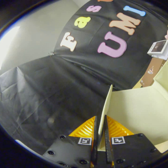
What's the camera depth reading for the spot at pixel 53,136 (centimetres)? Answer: 37.1cm.
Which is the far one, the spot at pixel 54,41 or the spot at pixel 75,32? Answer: The spot at pixel 54,41.
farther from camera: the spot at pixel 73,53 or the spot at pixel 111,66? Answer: The spot at pixel 73,53.
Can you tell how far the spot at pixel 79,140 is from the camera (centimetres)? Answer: 6.4cm.
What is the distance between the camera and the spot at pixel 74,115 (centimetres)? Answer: 53.0cm.
